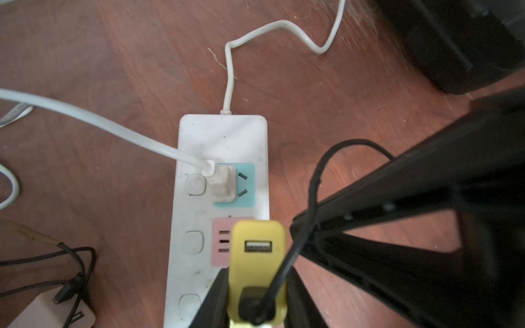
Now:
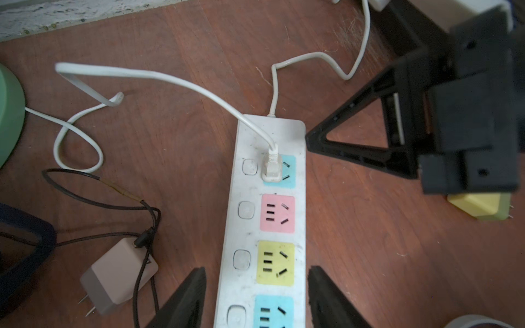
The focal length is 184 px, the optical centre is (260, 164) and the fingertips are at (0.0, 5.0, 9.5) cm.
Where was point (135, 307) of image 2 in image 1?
out of view
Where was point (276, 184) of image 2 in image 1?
[229, 203]
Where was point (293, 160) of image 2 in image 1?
[251, 170]
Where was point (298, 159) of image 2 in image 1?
[258, 168]
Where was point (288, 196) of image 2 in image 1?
[245, 217]
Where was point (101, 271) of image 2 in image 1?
out of view
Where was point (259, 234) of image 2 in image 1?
[211, 271]
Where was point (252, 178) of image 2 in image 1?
[200, 200]
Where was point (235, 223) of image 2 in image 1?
[180, 261]
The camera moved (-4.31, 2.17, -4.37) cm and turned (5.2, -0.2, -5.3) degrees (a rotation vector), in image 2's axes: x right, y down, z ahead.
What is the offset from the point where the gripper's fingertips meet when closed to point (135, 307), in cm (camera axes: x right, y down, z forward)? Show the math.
Match in image 1: out of view, so can't triangulate
Estimated depth ≈ 15.7 cm
Right of the camera ≈ -10.7 cm
Down from the camera ≈ 11.5 cm
From the fingertips = (right, down, depth) − fingertips = (-10.7, 11.5, 15.7) − (0.0, 5.0, 9.5) = (-10.7, 6.5, 6.2) cm
Is that point where the fingertips would close? no
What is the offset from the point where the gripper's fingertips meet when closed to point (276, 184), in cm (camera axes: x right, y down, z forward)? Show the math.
Match in image 1: (229, 203)
Lens distortion: small
Corrected for the turn = (229, 203) rotated by (-5.2, 0.2, 5.3) degrees = (225, 218)
Parallax in x = 225 − 276 = -51 px
Pixels from centre = 225 − 260 = -35 px
Depth = (focal length × move right − pixels from centre × move ahead) / parallax = (184 × (-4.31) − (-35) × (-4.37)) / (-51) = (-793.04 − 152.95) / (-51) = -945.99 / (-51) = 18.5 cm
Right of the camera ≈ 1.6 cm
Down from the camera ≈ 1.8 cm
From the fingertips = (right, down, depth) − fingertips = (1.6, 1.8, 18.5) − (0.0, 5.0, 9.5) = (1.6, -3.2, 9.0) cm
Is that point where the fingertips would close? no
